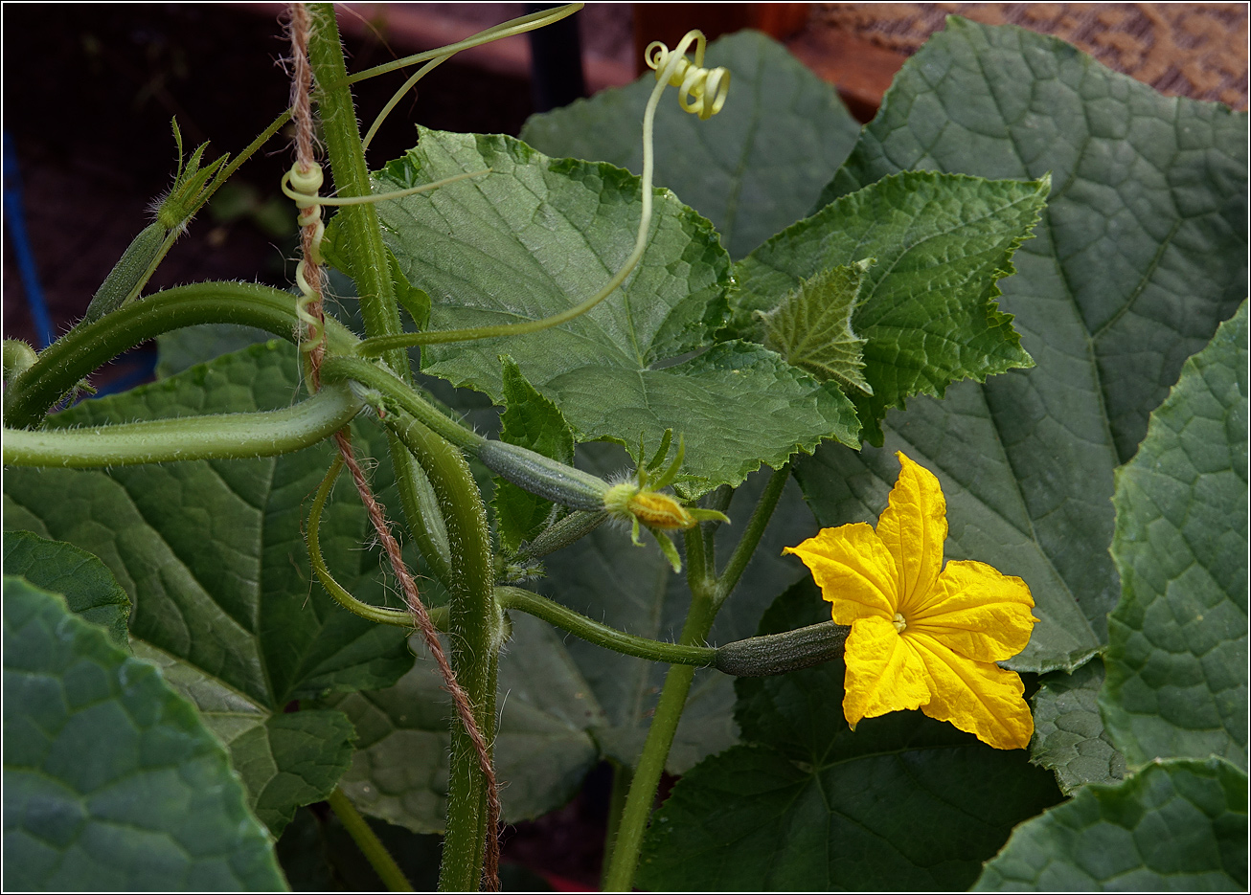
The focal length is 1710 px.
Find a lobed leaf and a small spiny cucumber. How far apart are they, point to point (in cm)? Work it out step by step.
Lobed leaf: at (1066, 307), depth ≈ 41.9 cm
Small spiny cucumber: at (126, 272), depth ≈ 31.0 cm
Difference across the image ≈ 19.9 cm
Depth difference = 41.9 − 31.0 = 10.9 cm
Straight-line distance = √(difference across the image² + depth difference²) = √(19.9² + 10.9²) = 22.7 cm
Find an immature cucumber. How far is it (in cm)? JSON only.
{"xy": [544, 477], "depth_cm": 28.1}
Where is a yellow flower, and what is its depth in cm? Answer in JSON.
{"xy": [924, 617], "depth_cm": 33.7}
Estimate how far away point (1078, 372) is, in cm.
41.4
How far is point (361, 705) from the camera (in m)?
0.457
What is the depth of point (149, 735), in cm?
26.4
